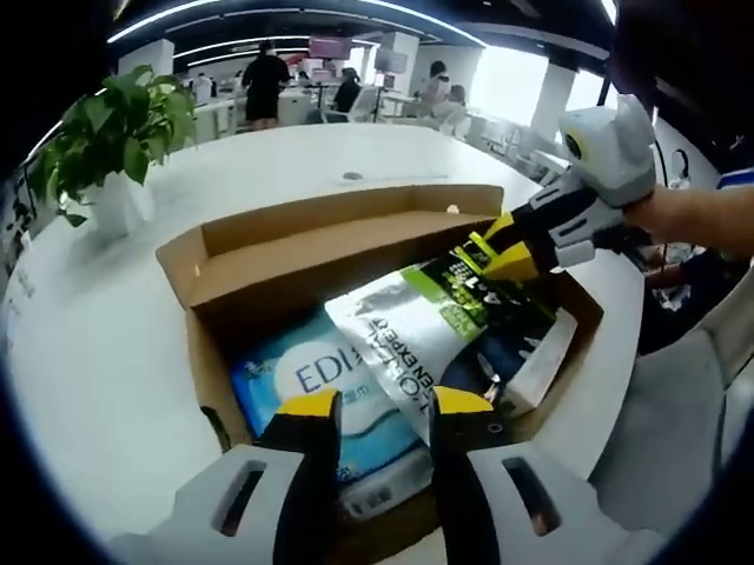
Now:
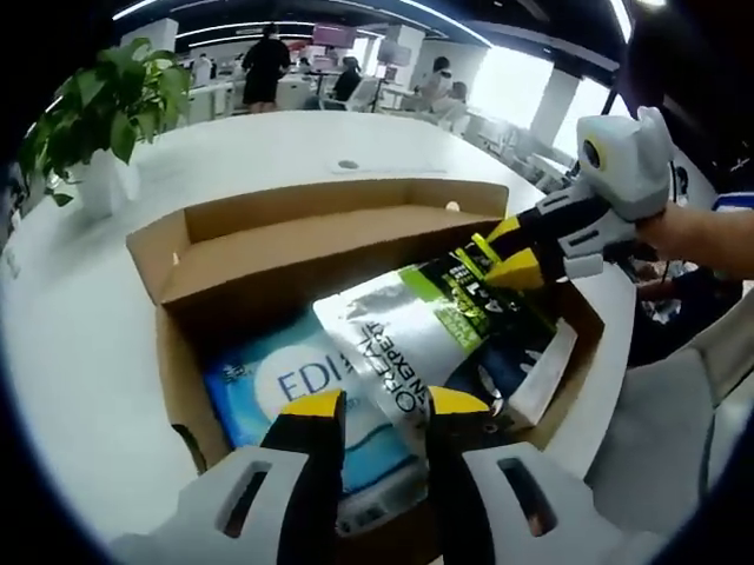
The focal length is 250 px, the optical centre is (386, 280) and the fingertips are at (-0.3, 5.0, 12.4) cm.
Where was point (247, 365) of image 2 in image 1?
[267, 361]
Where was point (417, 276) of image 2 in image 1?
[418, 274]
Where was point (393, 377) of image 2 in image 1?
[398, 365]
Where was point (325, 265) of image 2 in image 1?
[334, 268]
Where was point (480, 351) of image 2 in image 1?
[479, 340]
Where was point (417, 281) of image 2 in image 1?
[419, 280]
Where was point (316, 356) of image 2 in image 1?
[329, 349]
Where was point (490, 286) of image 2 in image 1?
[489, 280]
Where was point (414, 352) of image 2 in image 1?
[416, 343]
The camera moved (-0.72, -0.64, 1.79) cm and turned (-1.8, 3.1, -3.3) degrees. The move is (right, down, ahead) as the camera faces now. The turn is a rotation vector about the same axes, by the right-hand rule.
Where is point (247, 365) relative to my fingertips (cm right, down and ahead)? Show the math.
Match in image 1: (267, 361)
Lens distortion: too large to triangulate
Estimated depth ≈ 13.1 cm
Right of the camera ≈ -8.6 cm
Down from the camera ≈ 5.3 cm
From the fingertips = (right, down, depth) − fingertips = (-8.6, 5.3, 13.1) − (-0.3, 5.0, 12.4) = (-8.3, 0.3, 0.7) cm
Between the fingers? no
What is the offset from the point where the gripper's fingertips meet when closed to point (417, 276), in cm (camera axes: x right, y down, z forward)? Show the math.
Match in image 1: (418, 274)
Lens distortion: small
Corrected for the turn = (418, 274) rotated by (1.8, -3.1, 3.3) degrees = (405, 268)
Disparity in x = 405 − 417 = -12 px
Pixels from centre = 405 − 386 = 19 px
Depth = (focal length × move right − pixels from centre × move ahead) ÷ disparity = (250 × (-0.72) − 19 × 1.79) ÷ (-12) = (-180 − 34.01) ÷ (-12) = -214.01 ÷ (-12) = 17.8 cm
Right of the camera = (x − centre x) × depth ÷ focal length = (417 − 386) × 17.8 ÷ 250 = 2.2 cm
Down from the camera = (y − centre y) × depth ÷ focal length = (276 − 280) × 17.8 ÷ 250 = -0.3 cm
From the fingertips = (right, down, depth) − fingertips = (2.2, -0.3, 17.8) − (-0.3, 5.0, 12.4) = (2.5, -5.3, 5.4) cm
Between the fingers? no
